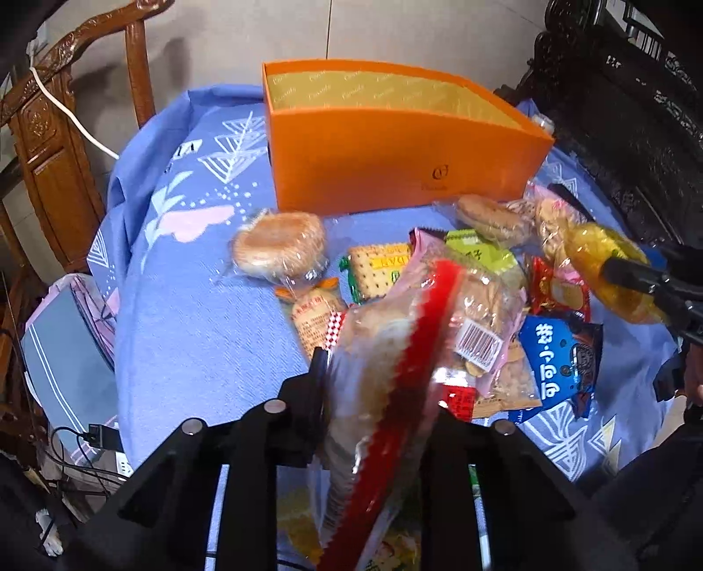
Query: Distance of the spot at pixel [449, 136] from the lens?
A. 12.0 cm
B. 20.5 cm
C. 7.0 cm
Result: B. 20.5 cm
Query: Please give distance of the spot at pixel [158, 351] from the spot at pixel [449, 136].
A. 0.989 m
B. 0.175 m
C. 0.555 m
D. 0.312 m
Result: D. 0.312 m
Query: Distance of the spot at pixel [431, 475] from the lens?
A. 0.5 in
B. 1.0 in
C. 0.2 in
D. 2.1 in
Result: D. 2.1 in
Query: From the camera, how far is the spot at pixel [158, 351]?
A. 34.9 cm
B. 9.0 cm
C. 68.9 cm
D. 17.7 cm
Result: D. 17.7 cm
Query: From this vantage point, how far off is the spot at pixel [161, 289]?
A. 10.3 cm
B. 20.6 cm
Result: B. 20.6 cm
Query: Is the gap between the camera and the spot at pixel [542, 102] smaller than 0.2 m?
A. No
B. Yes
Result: A. No
